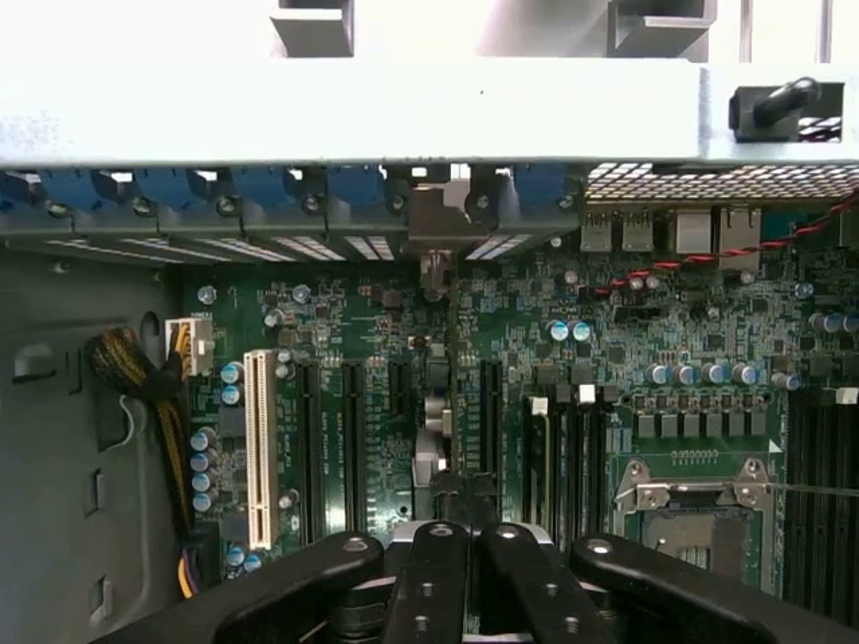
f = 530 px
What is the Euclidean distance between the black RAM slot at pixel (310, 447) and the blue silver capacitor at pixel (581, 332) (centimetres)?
12.9 centimetres.
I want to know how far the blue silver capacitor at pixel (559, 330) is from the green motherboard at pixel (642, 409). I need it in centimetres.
5.5 centimetres.
